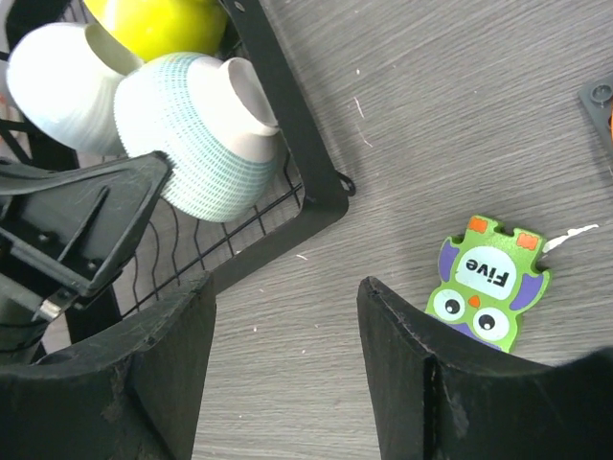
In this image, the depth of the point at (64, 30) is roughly 30 cm.
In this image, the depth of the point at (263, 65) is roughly 27 cm.
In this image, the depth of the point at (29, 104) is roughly 28 cm.
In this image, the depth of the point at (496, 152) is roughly 24 cm.
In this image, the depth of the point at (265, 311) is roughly 33 cm.
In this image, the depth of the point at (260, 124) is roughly 24 cm.
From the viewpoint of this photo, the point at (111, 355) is 7 cm away.
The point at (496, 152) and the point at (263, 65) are 15 cm apart.
